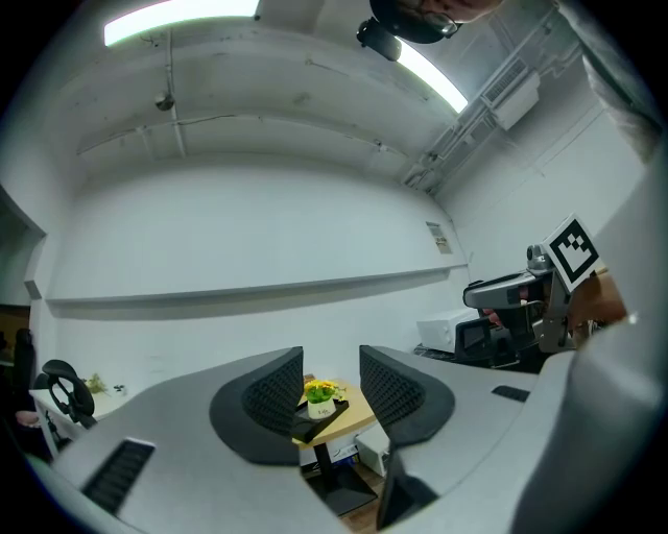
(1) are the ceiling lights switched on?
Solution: yes, the ceiling lights are on.
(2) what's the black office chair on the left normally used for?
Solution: it's normally used for sitting on, usually at a desk.
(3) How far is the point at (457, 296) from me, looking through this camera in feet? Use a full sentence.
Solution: The camera sees the point at (457, 296) at a depth of 7 feet.
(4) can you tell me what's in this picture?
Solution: it's a fisheye view of a white-walled room with grey surfaces, a small wooden table, some equipment with a black and white marker on the right, and bright lights on the ceiling.
